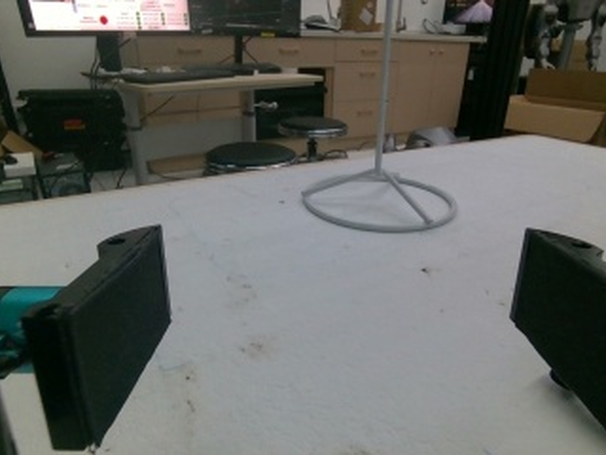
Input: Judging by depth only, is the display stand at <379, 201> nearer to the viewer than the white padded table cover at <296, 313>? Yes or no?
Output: no
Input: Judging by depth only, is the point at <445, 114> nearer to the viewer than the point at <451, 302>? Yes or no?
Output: no
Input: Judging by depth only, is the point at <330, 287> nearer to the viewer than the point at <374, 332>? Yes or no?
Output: no
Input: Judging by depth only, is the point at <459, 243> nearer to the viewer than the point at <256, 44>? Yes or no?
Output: yes
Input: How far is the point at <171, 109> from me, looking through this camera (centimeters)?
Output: 233.5 cm, roughly.
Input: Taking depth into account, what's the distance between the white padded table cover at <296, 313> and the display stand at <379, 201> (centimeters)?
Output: Roughly 19.0 cm in a straight line.
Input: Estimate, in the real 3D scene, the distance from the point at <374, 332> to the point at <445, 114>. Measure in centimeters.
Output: Just about 337.8 cm.
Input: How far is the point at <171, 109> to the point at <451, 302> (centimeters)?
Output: 237.6 cm or so.
